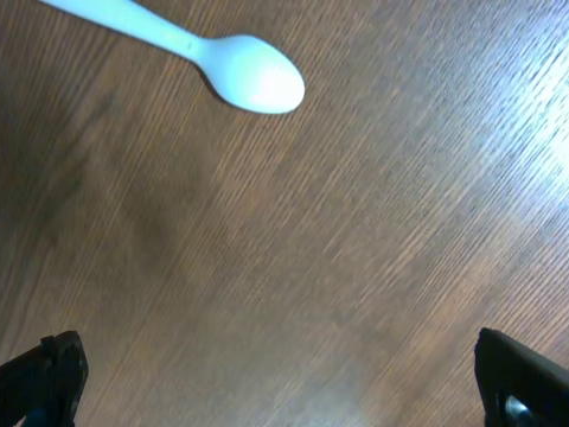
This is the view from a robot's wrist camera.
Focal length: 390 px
Would you say the point at <20, 345> or the point at <550, 322> is farther from the camera? Tell me briefly. Answer: The point at <20, 345> is the more distant one.
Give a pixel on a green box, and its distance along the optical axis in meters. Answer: I can't tell, because I don't see any green box.
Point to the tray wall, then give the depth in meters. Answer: I'd need a view that shows the tray wall, and this one doesn't.
distance from camera to the point at <507, 43>? Tell me briefly. Answer: About 0.184 m from the camera.
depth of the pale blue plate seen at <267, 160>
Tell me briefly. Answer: There isn't a pale blue plate in this view.
is there a white spoon here Answer: yes
